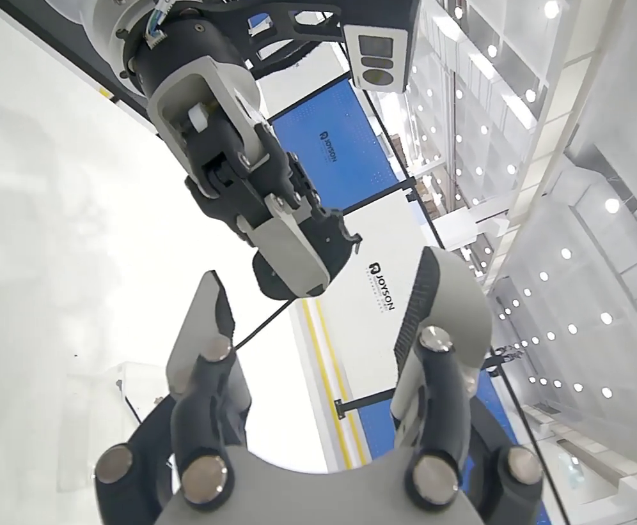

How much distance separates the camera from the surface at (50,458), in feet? 0.8 ft.
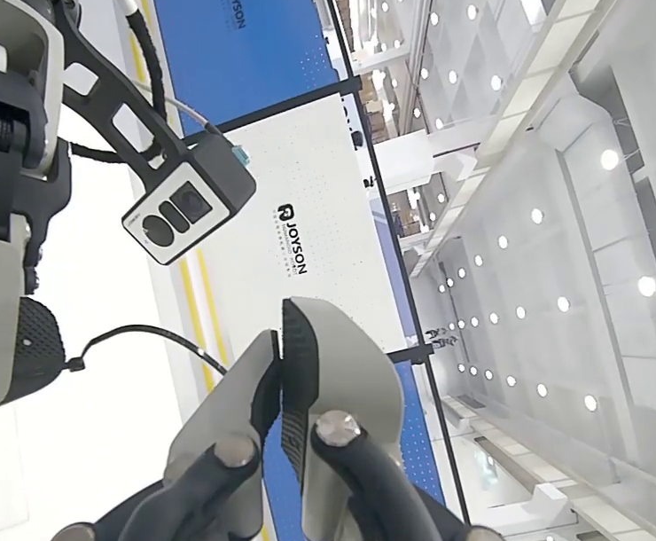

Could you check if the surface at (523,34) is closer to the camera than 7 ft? No.
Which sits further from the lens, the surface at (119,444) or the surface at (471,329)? The surface at (471,329).
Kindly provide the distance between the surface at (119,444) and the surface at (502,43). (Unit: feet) 13.1 ft.
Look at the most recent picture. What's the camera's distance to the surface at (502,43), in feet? 11.6 ft.
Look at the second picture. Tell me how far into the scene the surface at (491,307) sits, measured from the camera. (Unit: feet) 18.2 ft.
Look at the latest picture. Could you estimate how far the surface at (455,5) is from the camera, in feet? 13.0 ft.
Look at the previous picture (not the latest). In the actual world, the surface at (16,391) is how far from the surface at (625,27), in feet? 11.8 ft.
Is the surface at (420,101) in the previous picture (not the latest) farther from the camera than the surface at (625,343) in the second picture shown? Yes.
